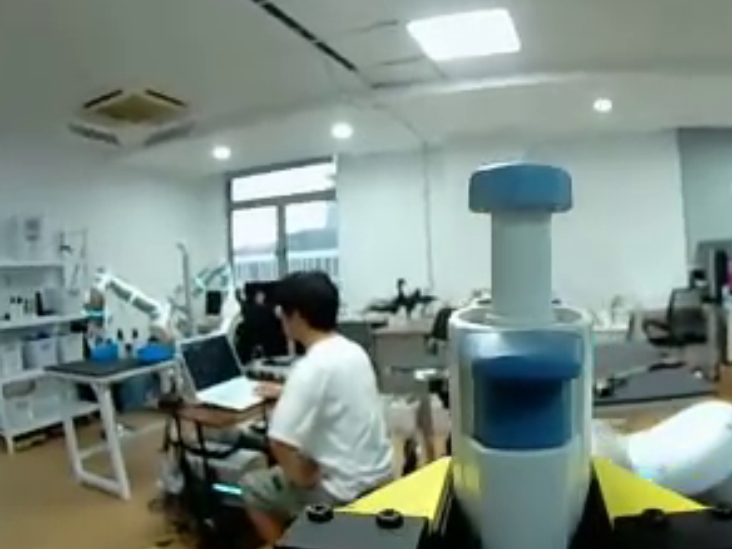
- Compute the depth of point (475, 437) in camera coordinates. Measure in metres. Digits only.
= 0.08
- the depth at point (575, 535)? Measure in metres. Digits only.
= 0.08
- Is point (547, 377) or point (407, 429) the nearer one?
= point (547, 377)
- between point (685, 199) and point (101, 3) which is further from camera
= point (685, 199)
